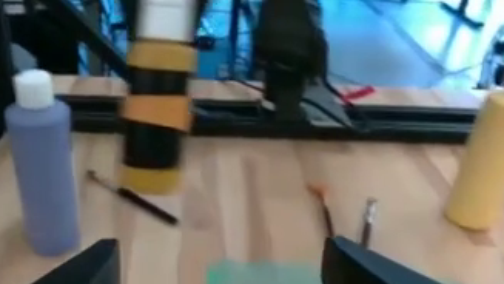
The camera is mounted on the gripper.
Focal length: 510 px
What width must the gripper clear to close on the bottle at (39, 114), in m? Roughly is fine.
0.04 metres
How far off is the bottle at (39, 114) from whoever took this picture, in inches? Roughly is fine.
15 inches
